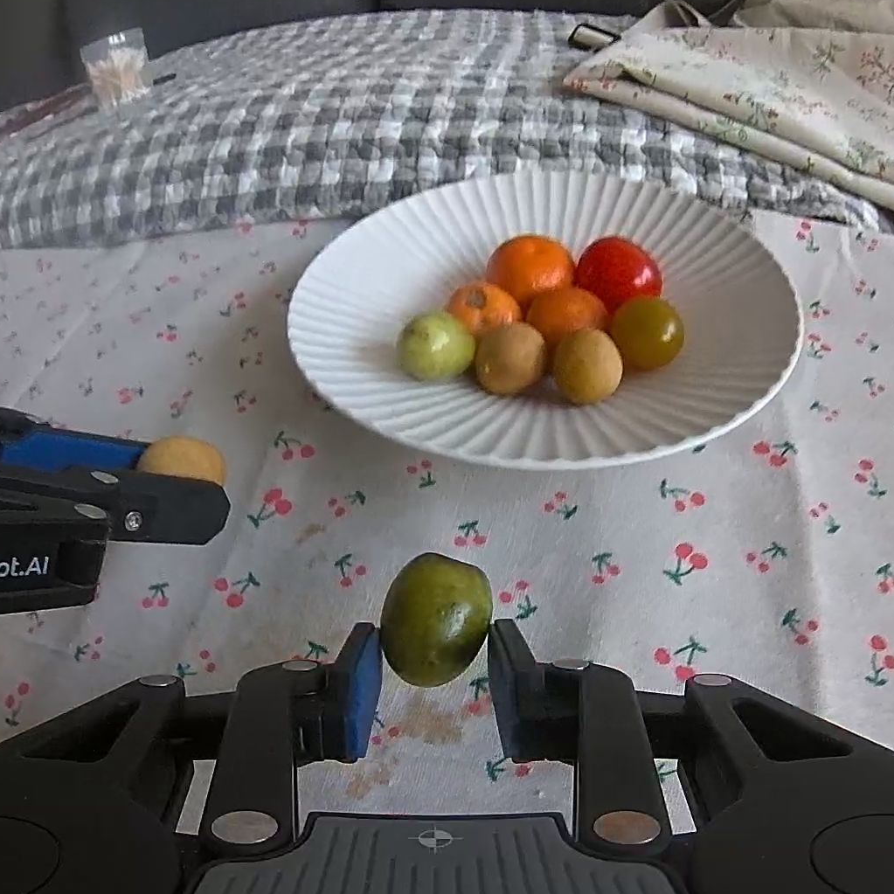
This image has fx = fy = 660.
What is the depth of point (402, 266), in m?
0.310
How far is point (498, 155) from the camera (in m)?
0.363
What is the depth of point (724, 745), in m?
0.070
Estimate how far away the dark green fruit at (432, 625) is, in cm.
14.4
